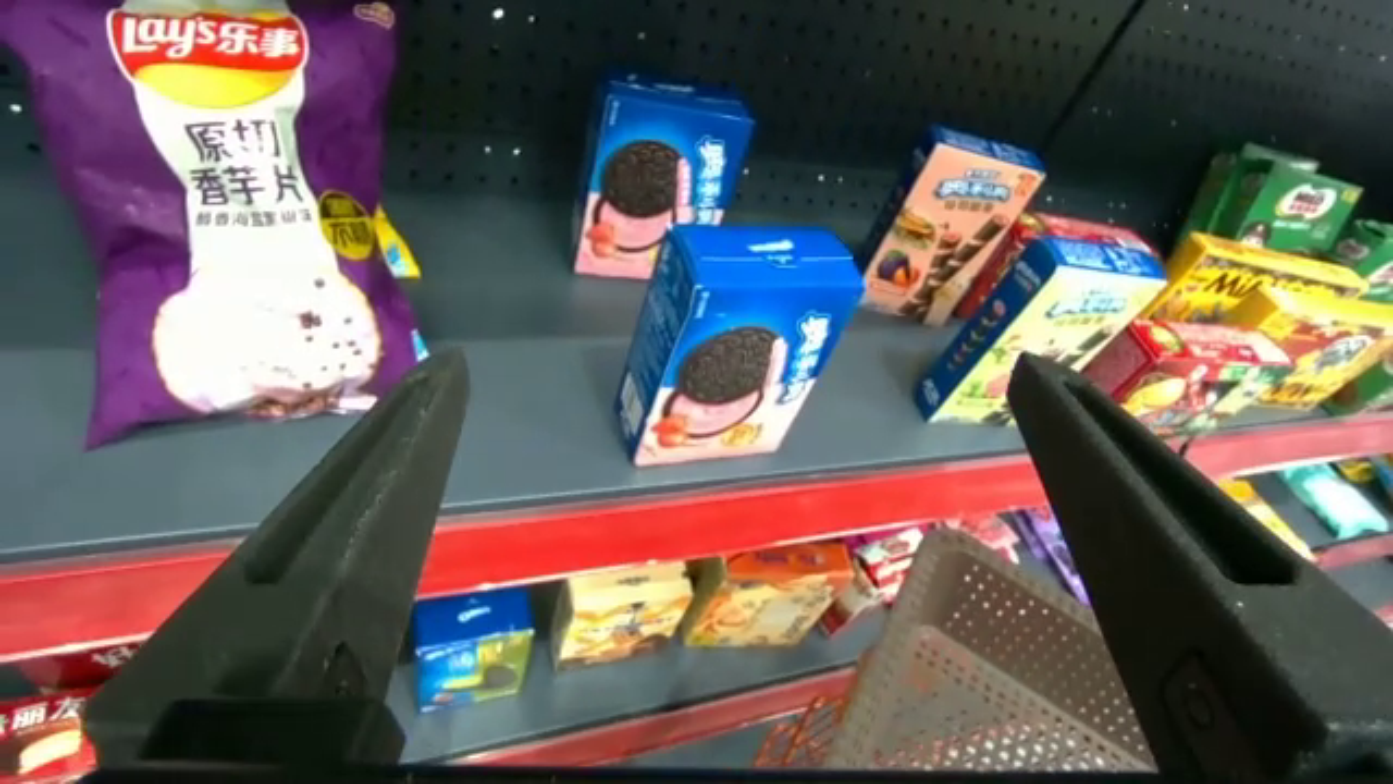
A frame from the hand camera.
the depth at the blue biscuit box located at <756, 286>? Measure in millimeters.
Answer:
340 mm
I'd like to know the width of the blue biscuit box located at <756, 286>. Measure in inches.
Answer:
4.1 in
